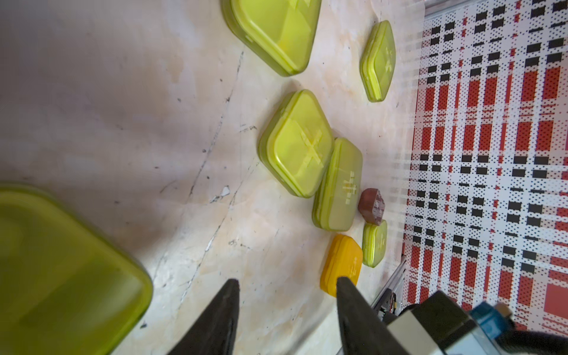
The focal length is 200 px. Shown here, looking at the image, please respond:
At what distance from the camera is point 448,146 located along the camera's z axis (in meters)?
0.597

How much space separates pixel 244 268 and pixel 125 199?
0.305 feet

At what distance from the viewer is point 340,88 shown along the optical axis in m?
0.241

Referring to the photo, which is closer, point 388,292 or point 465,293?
point 388,292

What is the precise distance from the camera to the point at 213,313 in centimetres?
7.1

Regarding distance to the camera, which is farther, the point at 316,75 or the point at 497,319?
the point at 316,75

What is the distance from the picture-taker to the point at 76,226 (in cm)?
7.2

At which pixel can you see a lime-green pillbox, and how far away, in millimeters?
[61, 270], 69 millimeters

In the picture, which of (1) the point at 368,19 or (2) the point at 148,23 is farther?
(1) the point at 368,19

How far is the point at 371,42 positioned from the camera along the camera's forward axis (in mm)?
278

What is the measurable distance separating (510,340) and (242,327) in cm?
17.0

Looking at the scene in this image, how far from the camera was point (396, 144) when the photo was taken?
456mm

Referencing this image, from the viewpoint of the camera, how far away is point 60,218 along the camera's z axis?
69 mm

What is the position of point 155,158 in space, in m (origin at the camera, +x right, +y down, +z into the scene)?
(-0.067, -0.008, 0.103)

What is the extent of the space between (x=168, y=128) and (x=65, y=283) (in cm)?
7.1

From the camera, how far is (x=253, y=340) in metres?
0.167

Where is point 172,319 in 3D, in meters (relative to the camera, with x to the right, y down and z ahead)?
(-0.066, 0.079, 0.117)

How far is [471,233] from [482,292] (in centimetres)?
14.9
